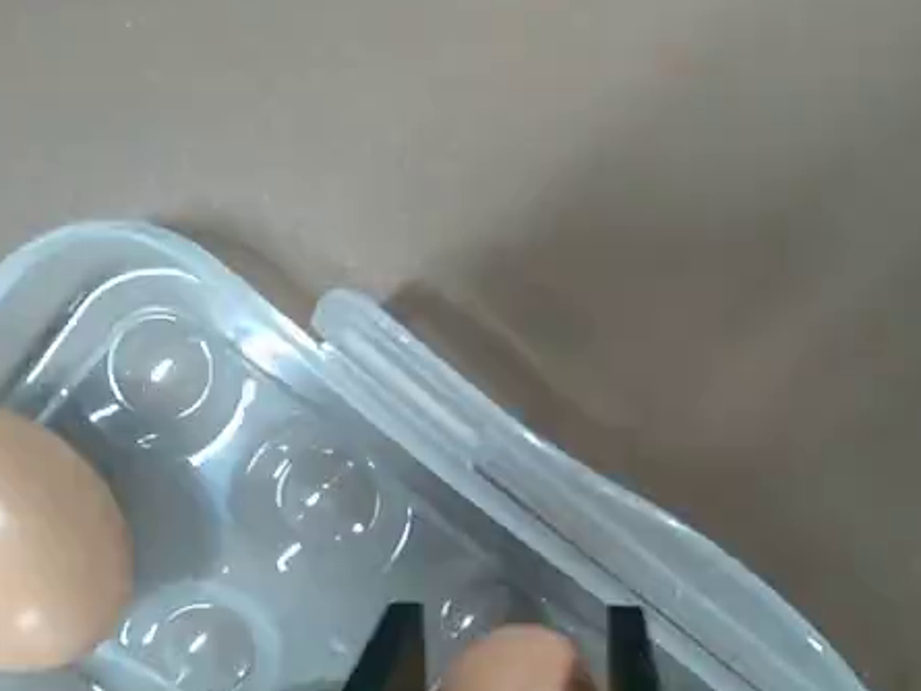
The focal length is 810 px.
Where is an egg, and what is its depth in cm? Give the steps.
Location: (11, 538)
Endpoints: (13, 414), (13, 671)
Apparent span = 671 - 414 = 257 px
Real span ~ 4.9 cm
Depth = focal length * real span / apparent span = 810 * 4.9 / 257 = 15.4 cm
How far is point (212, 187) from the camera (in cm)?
17.8
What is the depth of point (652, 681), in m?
0.120
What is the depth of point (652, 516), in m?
0.159
